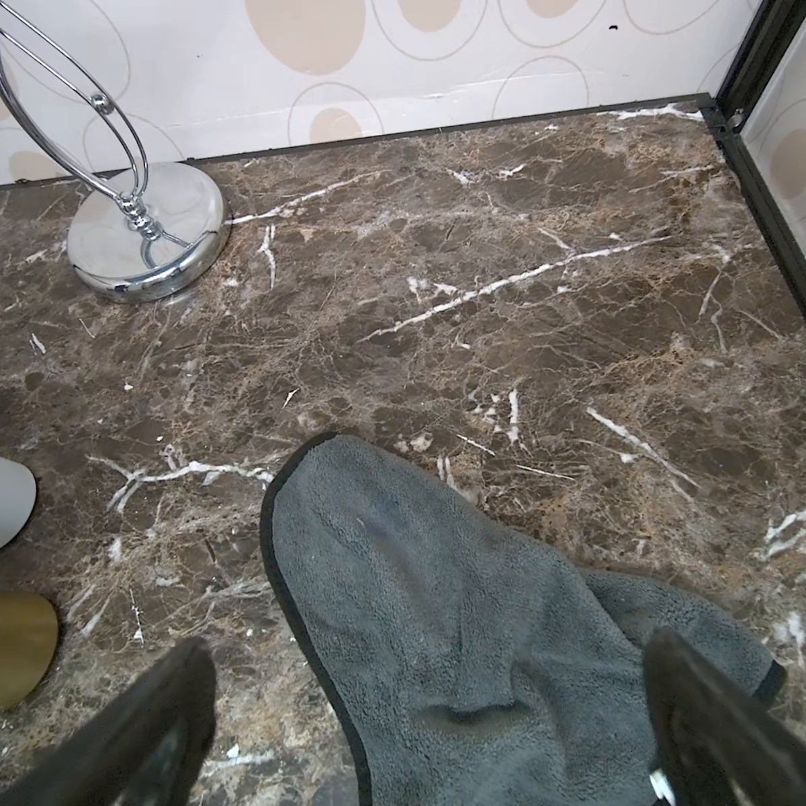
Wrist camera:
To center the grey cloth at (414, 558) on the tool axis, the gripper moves 1.0 centimeters left and 12.3 centimeters down.
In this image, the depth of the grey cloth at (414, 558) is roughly 28.5 centimeters.
